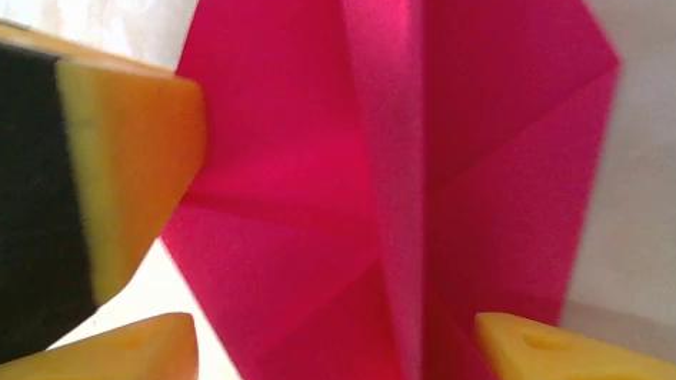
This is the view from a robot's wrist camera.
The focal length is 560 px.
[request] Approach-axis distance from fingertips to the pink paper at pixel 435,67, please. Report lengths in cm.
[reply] 2.6
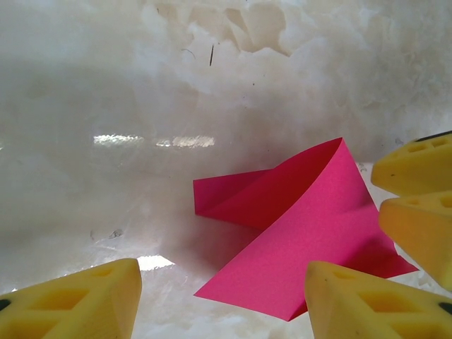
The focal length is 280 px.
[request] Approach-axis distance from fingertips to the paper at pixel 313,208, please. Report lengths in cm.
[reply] 5.9
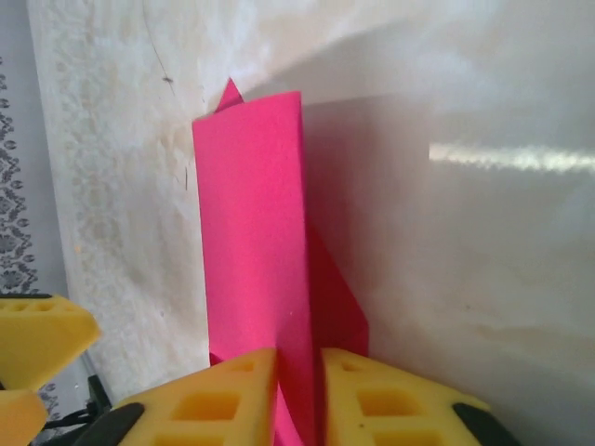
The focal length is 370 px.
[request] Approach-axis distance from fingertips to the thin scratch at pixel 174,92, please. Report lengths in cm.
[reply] 9.6
